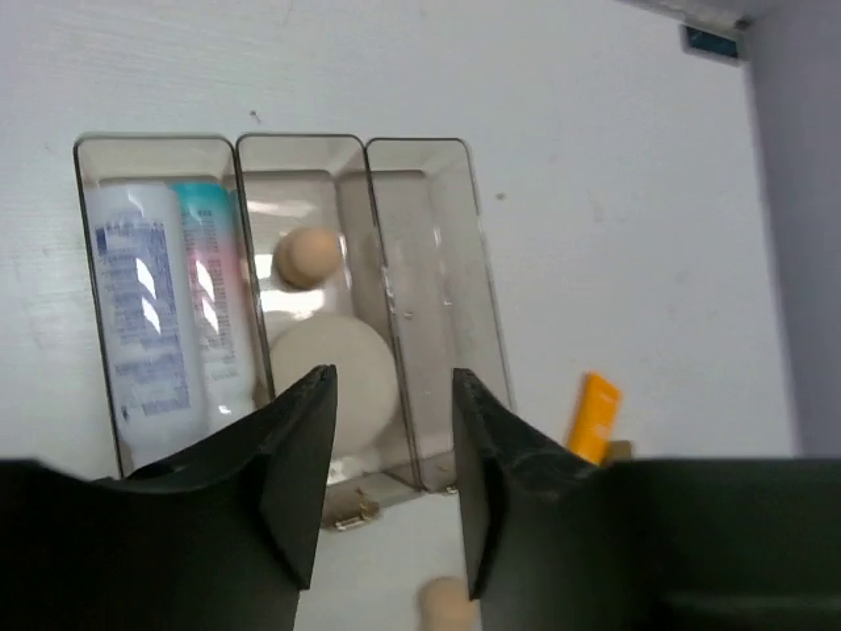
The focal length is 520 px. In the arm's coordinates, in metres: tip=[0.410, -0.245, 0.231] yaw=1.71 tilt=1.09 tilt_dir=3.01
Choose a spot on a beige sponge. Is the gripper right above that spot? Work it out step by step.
Beige sponge: pixel (306, 257)
Going straight down, the gripper lands at: (254, 386)
Error right in the image ≈ 0.018 m
Error up in the image ≈ 0.076 m
Image right, in the arm's axes = (cos(yaw), sin(yaw)) = (cos(1.71), sin(1.71)) = (-0.139, 0.990)
Image up, in the arm's axes = (-sin(yaw), cos(yaw)) = (-0.990, -0.139)
Move = error right × image right + error up × image up = 0.018 × (-0.139, 0.990) + 0.076 × (-0.990, -0.139) = (-0.078, 0.007) m
New position = tip + move = (0.410, -0.245) + (-0.078, 0.007) = (0.332, -0.238) m
Length of the move = √((-0.078)² + 0.007²) = 0.078 m
Lined up (within 0.02 m)? 0.078 ≥ 0.02, so no
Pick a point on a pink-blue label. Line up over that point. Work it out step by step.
Pink-blue label: pixel (217, 309)
Going straight down, the gripper lands at: (254, 386)
Error right in the image ≈ -0.031 m
Error up in the image ≈ 0.042 m
Image right, in the arm's axes = (cos(yaw), sin(yaw)) = (cos(1.71), sin(1.71)) = (-0.139, 0.990)
Image up, in the arm's axes = (-sin(yaw), cos(yaw)) = (-0.990, -0.139)
Move = error right × image right + error up × image up = -0.031 × (-0.139, 0.990) + 0.042 × (-0.990, -0.139) = (-0.037, -0.037) m
New position = tip + move = (0.410, -0.245) + (-0.037, -0.037) = (0.373, -0.282) m
Length of the move = √((-0.037)² + (-0.037)²) = 0.052 m
Lined up before the move (within 0.02 m)? 0.052 ≥ 0.02, so no
